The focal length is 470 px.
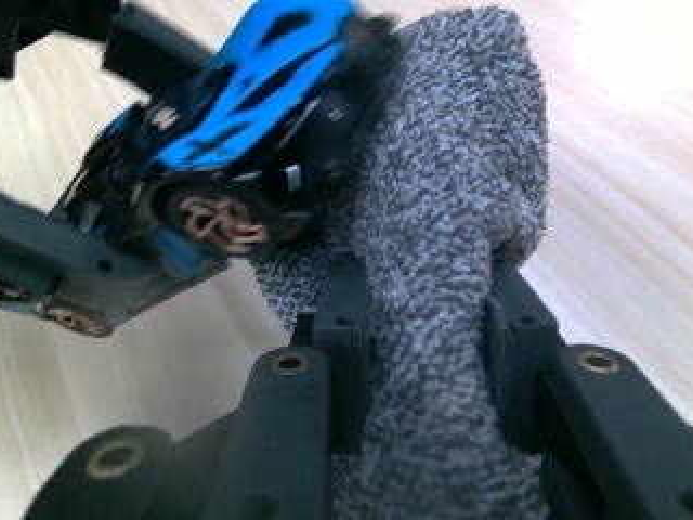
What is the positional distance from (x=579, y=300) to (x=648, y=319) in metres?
0.027

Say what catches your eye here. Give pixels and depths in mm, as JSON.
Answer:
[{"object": "car", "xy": [230, 120], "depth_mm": 88}, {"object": "folded grey cloth", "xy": [447, 206], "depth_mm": 88}]

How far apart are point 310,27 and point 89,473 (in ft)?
0.280

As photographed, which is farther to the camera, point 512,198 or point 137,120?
point 137,120

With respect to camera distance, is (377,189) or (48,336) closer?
(377,189)

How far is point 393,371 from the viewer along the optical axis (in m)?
0.082

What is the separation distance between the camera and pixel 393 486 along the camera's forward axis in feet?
0.250

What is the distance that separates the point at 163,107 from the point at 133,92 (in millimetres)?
252

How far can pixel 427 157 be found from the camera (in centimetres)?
9.0

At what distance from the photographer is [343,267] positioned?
3.83 inches

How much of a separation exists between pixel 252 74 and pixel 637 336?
6.82 inches

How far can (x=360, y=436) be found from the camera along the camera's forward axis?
8.0cm

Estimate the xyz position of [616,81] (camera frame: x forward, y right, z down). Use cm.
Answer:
(24.2, 14.5, -9.6)

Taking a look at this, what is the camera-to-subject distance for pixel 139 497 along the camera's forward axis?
0.051 m

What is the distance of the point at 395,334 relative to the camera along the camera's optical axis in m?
0.084

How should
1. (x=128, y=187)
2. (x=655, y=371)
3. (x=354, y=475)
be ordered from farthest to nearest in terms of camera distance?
(x=655, y=371)
(x=128, y=187)
(x=354, y=475)

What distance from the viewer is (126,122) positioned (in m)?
0.116

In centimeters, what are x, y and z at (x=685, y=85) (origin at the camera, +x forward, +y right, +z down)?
(23.2, 17.6, -9.0)
